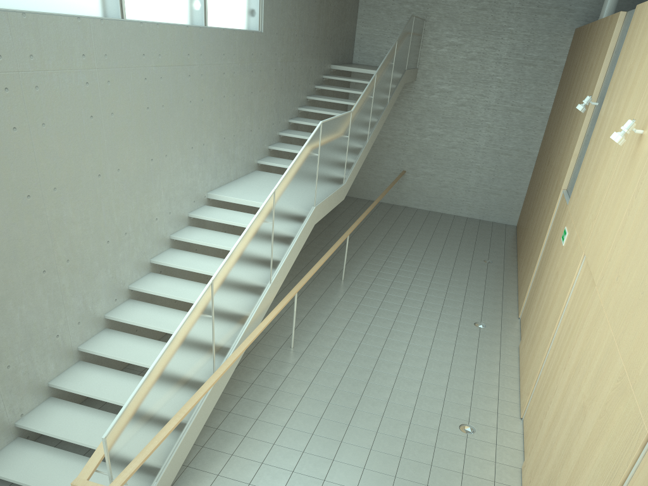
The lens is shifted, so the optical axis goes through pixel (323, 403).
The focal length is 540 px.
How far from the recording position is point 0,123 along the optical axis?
4067mm

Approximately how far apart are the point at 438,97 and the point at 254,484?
1144 cm

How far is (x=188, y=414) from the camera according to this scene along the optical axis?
4.88 meters

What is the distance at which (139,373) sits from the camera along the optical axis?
253 inches

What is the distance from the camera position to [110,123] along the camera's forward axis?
523 cm

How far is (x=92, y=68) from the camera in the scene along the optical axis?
15.8ft

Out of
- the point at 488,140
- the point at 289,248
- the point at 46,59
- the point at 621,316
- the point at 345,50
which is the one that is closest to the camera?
the point at 621,316

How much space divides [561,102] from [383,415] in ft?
27.3

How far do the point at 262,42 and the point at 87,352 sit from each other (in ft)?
18.1

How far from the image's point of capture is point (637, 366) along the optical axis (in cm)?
313

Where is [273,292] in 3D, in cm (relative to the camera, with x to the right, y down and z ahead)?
(-59, -131, 628)

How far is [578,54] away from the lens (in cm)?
963

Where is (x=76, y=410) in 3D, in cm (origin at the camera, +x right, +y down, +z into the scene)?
(-240, 6, 520)

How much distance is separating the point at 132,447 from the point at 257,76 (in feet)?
21.7

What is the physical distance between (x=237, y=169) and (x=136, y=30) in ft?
9.71

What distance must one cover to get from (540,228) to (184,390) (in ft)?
22.8

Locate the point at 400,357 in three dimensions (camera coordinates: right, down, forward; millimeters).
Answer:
(1056, -642, 7385)

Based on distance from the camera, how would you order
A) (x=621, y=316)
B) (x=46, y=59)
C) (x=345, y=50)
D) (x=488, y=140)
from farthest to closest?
1. (x=488, y=140)
2. (x=345, y=50)
3. (x=46, y=59)
4. (x=621, y=316)

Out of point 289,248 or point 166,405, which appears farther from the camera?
point 289,248

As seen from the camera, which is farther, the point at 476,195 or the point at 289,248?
the point at 476,195

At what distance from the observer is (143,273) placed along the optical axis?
6.39 m

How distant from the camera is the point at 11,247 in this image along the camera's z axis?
4440 mm

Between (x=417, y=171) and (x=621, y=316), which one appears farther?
(x=417, y=171)
